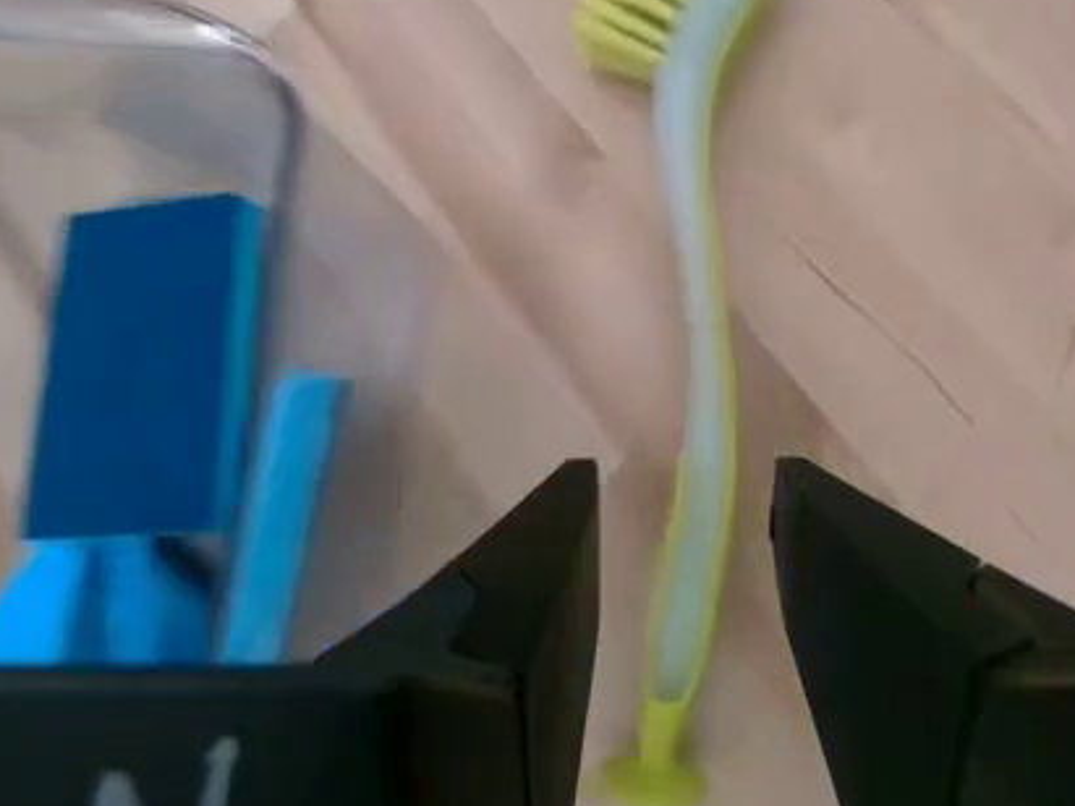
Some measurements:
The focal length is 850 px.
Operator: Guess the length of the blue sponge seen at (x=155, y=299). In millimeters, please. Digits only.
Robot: 102
